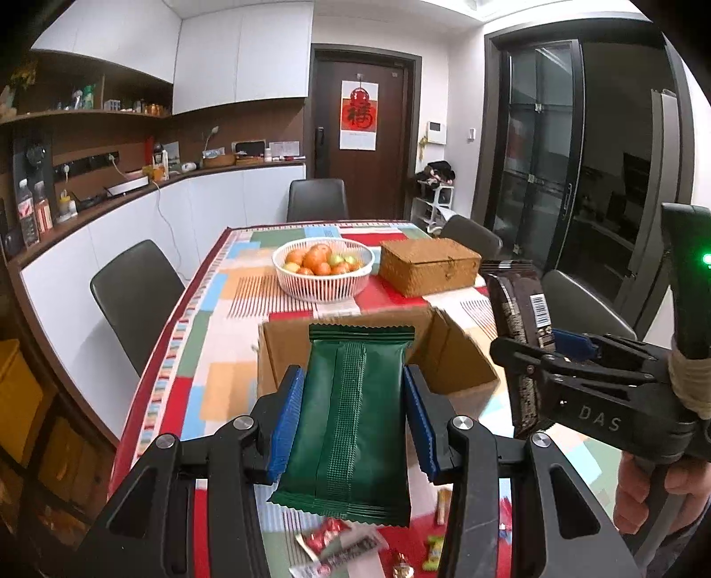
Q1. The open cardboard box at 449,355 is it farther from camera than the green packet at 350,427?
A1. yes

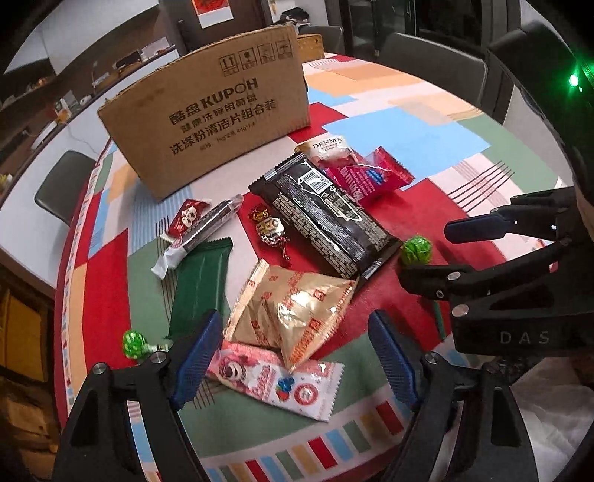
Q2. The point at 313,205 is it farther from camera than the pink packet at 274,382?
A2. yes

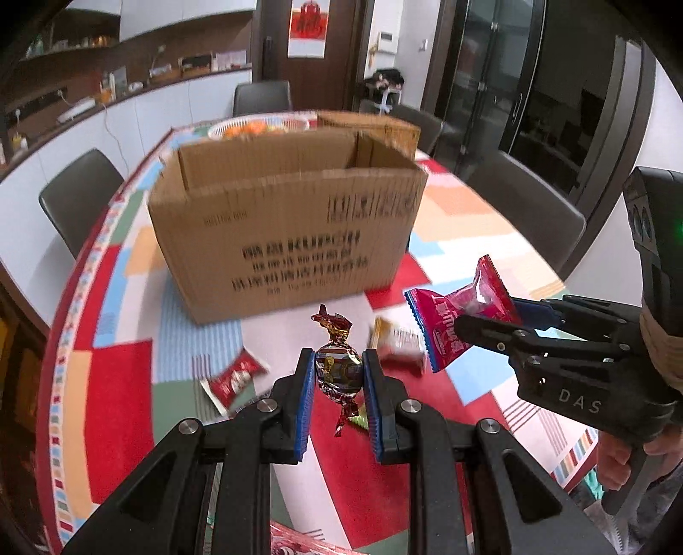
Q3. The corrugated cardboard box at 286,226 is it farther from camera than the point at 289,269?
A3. no

